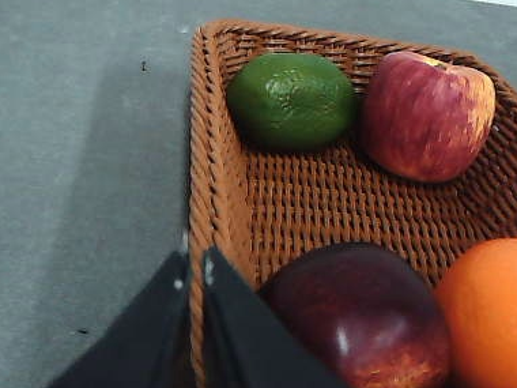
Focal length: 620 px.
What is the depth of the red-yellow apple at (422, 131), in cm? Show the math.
Actual size ≈ 6.7 cm
Opposite edges: (410, 177), (441, 61)
Size in pixels = sqrt((441 - 410)^2 + (177 - 61)^2) = 120 px
Depth = focal length * actual size / size in pixels = 620 * 6.7 / 120 = 34.6 cm
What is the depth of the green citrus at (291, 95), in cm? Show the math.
Actual size ≈ 5.7 cm
Opposite edges: (291, 53), (291, 150)
Size in pixels = 150 - 53 = 97 px
Depth = focal length * actual size / size in pixels = 620 * 5.7 / 97 = 36.4 cm
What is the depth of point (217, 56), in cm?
35.4
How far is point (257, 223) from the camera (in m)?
0.314
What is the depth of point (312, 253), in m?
0.224
